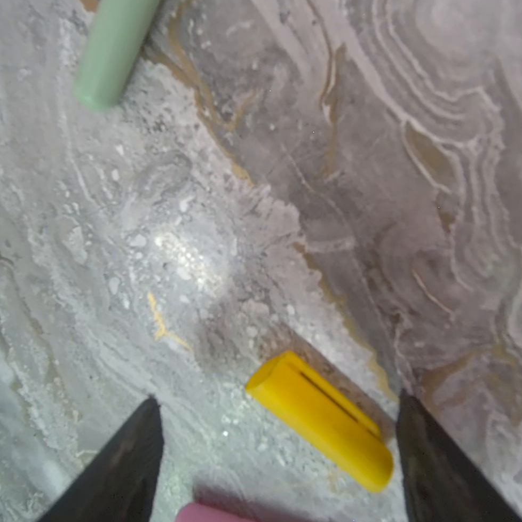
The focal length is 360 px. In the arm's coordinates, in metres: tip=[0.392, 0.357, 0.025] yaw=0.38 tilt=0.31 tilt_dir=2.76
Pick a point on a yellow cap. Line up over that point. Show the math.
Yellow cap: pixel (285, 386)
Where the gripper would land: (272, 418)
Gap right in the image ≈ 0.004 m
Gap up in the image ≈ 0.009 m
Image right, in the arm's axes = (cos(yaw), sin(yaw)) = (cos(0.38), sin(0.38)) = (0.929, 0.371)
Image up, in the arm's axes = (-sin(yaw), cos(yaw)) = (-0.371, 0.929)
Move = gap right · image right + gap up · image up = 0.004 · (0.929, 0.371) + 0.009 · (-0.371, 0.929) = (0.000, 0.010) m
Target = tip + move = (0.392, 0.357) + (0.000, 0.010) = (0.392, 0.367) m
Distance to move = √(0.000² + 0.010²) = 0.010 m
Already lined up (within 0.02 m)? 0.010 < 0.02, so yes
